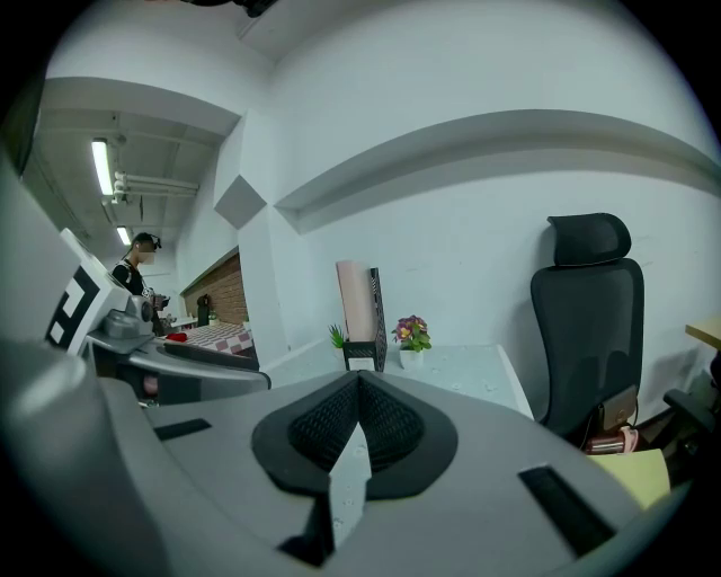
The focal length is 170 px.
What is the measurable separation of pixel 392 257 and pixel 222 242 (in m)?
1.512

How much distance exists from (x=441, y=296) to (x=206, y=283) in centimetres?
292.4

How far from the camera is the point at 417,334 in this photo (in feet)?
1.410

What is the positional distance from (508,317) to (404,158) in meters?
0.713

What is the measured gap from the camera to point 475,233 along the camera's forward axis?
1.682 feet

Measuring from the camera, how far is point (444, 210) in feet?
1.827

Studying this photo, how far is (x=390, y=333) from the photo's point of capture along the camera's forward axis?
27.75 inches

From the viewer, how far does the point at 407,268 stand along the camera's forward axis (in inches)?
25.60

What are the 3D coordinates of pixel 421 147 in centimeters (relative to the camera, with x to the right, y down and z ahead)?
(23.4, -51.5, 50.1)

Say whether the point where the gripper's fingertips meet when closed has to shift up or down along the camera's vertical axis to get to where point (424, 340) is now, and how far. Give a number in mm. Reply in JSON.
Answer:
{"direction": "down", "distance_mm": 91}

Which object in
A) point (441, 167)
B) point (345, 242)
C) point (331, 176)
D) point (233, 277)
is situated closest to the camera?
point (441, 167)

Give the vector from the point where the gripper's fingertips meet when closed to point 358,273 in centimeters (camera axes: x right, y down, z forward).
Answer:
(0.8, -8.7, 32.4)

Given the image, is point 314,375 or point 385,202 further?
point 385,202

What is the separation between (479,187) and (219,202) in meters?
1.301

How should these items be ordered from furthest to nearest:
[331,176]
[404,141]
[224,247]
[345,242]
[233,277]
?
[233,277]
[224,247]
[345,242]
[331,176]
[404,141]

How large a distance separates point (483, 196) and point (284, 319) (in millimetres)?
988

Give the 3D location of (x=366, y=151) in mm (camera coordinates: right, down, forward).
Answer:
(30, -485, 516)

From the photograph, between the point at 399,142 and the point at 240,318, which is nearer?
the point at 399,142

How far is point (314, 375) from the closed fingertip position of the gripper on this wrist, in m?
0.469

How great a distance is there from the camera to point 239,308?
57.98 inches

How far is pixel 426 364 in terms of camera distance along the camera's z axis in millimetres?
465

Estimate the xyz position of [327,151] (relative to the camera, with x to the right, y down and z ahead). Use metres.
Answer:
(-0.128, -0.556, 0.586)

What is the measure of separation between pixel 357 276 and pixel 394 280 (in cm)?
30.8

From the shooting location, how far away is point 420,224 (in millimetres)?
606

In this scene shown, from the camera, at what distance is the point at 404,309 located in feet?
2.194

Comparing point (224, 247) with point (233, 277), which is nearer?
point (224, 247)

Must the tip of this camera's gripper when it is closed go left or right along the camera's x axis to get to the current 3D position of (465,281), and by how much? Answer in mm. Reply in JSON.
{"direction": "right", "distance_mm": 389}
